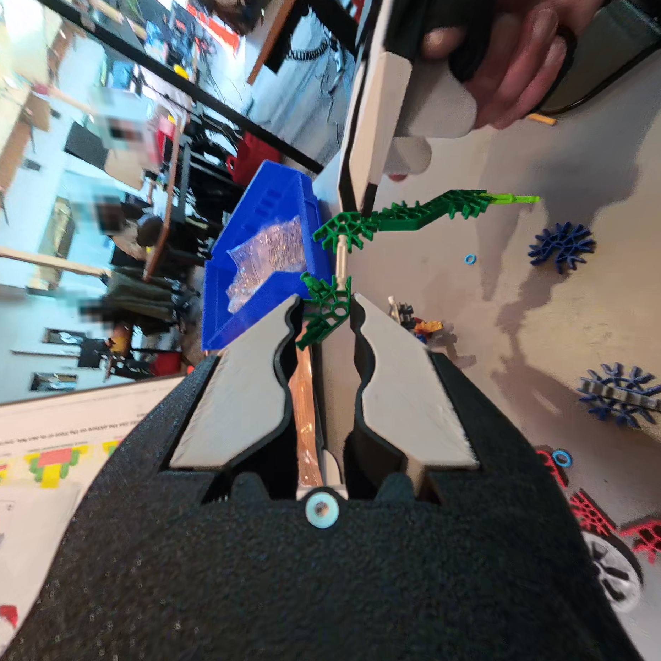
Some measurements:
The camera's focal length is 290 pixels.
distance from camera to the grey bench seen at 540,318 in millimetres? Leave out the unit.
219
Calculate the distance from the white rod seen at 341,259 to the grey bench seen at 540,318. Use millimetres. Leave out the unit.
172
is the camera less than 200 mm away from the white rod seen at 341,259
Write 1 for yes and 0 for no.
1
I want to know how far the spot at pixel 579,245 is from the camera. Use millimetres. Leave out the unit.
202
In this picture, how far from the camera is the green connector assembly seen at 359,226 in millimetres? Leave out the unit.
154
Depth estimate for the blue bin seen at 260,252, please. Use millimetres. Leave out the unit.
499
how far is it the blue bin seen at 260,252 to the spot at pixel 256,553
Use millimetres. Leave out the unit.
497
